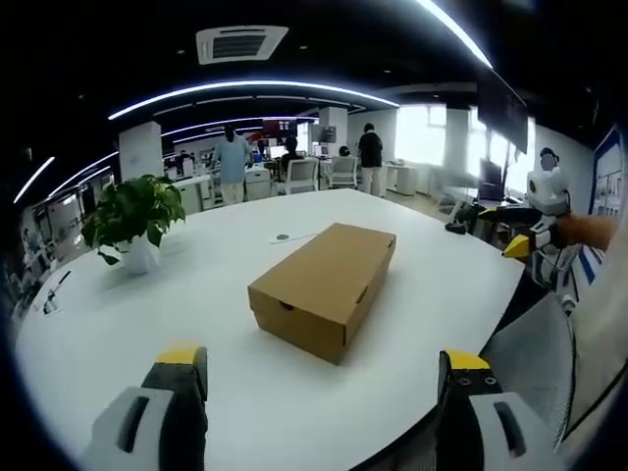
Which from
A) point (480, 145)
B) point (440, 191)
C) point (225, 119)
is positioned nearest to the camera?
point (480, 145)

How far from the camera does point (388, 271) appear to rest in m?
0.49

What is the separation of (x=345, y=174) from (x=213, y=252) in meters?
3.08

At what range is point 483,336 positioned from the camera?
0.29 m

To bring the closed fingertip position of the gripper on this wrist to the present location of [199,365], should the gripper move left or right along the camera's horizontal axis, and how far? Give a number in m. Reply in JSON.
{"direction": "left", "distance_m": 0.060}

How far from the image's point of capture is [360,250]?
0.38 m

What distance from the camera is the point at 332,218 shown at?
822 mm

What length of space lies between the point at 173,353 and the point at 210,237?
2.247ft

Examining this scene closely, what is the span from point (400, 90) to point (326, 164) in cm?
285.6

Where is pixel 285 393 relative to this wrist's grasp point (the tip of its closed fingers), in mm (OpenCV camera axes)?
(-50, 134, 105)

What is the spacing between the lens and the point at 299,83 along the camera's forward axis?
10.376ft

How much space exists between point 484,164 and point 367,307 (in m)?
1.03

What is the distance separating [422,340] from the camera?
0.30m

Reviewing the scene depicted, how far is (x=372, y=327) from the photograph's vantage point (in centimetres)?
33.6

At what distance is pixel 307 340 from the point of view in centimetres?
27.4

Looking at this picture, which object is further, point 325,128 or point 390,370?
point 325,128

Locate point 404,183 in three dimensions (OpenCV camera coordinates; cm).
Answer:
(187.0, -166.9, 434.0)

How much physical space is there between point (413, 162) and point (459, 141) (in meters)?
1.34

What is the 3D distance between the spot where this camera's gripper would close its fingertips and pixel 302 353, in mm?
196

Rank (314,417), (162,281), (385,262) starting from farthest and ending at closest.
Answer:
(162,281) → (385,262) → (314,417)

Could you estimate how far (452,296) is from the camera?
0.40m

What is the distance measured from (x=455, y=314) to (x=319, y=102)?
6124mm

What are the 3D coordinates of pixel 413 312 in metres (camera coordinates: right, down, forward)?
(0.173, 0.109, 0.363)

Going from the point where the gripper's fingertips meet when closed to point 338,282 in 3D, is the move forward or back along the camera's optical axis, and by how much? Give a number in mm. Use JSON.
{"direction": "forward", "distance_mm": 171}

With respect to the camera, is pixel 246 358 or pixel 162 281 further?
pixel 162 281

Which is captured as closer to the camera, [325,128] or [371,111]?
[325,128]

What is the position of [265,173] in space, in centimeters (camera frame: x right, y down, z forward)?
(-88.1, -124.0, 283.9)
